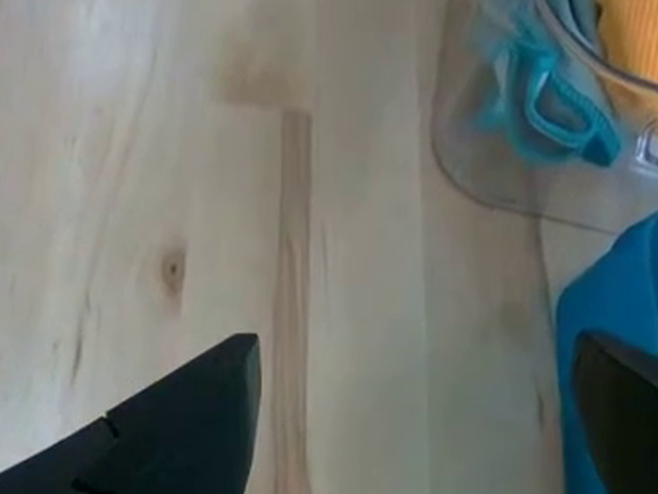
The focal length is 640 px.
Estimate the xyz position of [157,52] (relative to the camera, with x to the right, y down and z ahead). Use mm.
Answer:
(-65, -74, 252)

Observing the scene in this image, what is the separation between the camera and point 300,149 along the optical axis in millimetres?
251

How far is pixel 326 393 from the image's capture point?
0.225 metres

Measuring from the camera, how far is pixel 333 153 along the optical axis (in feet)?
0.830

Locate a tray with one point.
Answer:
(532, 161)

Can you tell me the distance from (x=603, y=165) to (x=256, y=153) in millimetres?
124

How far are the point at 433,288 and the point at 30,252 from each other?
14.1cm

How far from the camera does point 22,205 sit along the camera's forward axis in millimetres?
225

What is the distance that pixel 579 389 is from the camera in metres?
0.102

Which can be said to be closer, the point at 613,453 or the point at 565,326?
the point at 613,453

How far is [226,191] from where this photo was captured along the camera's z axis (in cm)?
24.0

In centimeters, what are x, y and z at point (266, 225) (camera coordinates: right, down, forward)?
(-2.3, -0.8, 23.9)

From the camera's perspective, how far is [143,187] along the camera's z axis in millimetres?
235

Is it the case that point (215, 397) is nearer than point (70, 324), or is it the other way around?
point (215, 397)

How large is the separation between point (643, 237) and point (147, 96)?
0.180m

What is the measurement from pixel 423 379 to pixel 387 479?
3.7 centimetres

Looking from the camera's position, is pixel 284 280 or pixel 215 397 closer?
pixel 215 397

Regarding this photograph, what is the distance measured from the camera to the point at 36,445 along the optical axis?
0.204 metres
